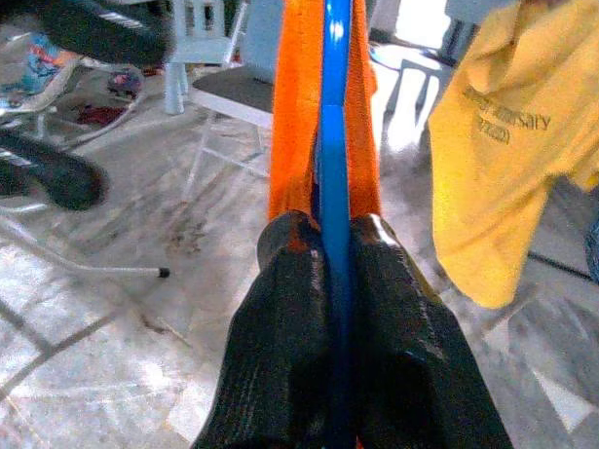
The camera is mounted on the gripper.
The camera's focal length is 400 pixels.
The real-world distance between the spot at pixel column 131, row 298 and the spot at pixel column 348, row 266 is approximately 988 mm.
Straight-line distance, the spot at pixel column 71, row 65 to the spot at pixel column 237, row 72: 681 mm.
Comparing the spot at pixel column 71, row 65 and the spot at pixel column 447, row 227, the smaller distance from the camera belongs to the spot at pixel column 447, row 227.
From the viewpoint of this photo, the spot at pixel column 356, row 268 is 73 mm away.
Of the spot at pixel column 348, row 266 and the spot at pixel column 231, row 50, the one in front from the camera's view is the spot at pixel column 348, row 266.
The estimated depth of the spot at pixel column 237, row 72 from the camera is 1090 mm.
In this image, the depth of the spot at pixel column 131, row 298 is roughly 956 mm.
